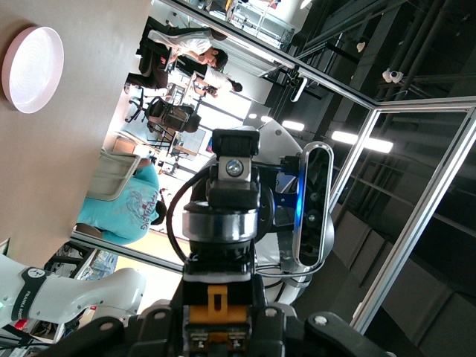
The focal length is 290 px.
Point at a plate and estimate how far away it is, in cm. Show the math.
Location: (32, 68)
Edge pixels: (18, 109), (45, 27)
Apparent span = √((45 − 18)² + (109 − 27)²) = 86 px
True span ≈ 17.5 cm
Depth = focal length × true span / apparent span = 290 × 17.5 / 86 = 59.0 cm
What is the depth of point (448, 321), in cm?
216.9
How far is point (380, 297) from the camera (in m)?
1.01
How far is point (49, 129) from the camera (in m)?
0.76
